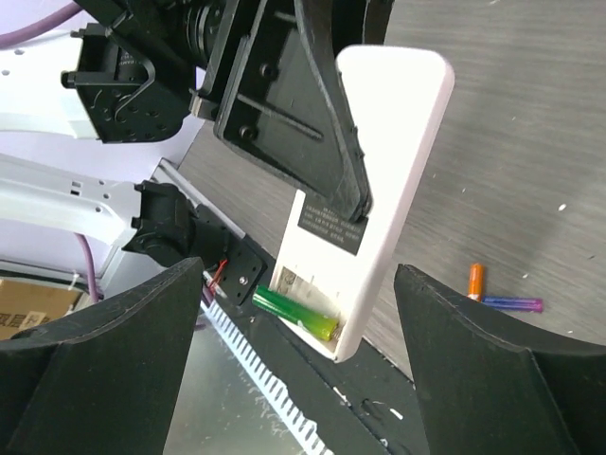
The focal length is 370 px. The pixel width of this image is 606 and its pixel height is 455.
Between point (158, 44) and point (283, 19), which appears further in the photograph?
point (158, 44)

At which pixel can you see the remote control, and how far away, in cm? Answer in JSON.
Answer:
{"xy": [398, 162], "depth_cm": 13.8}

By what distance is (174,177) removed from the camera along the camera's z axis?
0.695m

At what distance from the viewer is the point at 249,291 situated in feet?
1.563

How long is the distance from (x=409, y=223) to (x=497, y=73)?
0.169 metres

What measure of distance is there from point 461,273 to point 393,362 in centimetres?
10.2

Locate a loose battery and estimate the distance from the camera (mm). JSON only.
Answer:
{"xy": [475, 282], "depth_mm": 309}

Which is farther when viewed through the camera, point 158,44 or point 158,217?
point 158,217

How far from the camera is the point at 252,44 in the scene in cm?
16.0

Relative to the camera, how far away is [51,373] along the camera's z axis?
2.45 inches

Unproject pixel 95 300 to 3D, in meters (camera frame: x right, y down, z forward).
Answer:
(-0.225, 0.079, 0.395)

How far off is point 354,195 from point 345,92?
0.148ft

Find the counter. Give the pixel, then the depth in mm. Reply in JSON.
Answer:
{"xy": [530, 123], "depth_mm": 327}

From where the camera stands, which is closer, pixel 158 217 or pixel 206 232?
pixel 158 217

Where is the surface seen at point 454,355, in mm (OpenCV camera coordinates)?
(37, 32, 92)

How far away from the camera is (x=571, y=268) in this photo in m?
0.278

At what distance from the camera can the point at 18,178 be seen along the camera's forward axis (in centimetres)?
34.4

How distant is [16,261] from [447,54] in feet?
2.493

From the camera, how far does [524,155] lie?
0.323m

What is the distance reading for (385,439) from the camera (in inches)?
12.79
